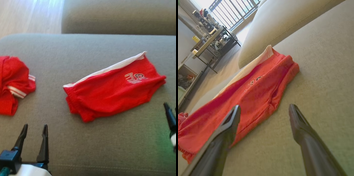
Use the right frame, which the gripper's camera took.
The distance from the camera to the shorts located at 252,97 is 20 cm.
Measured in 3D, the distance from the spot at pixel 255,103 to the shorts located at 252,97 is 1 cm.
Measured in 3D, the distance from the spot at pixel 301,51 to the spot at pixel 234,57 is 201 cm.
Along the camera's viewing axis, the spot at pixel 301,51 is 26 cm out.
The distance from the camera to the spot at pixel 234,57 is 212 cm.
In camera coordinates, the spot at pixel 212,52 has a depth of 268 cm.
The estimated distance from the spot at pixel 282,101 to the spot at pixel 340,29 is 18 cm.
